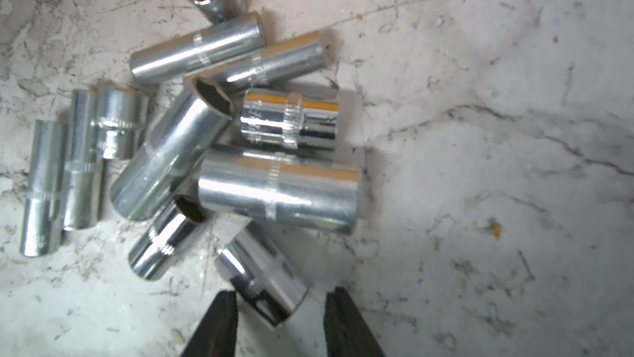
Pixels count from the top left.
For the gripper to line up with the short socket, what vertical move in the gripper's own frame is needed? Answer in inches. 0.3 in up
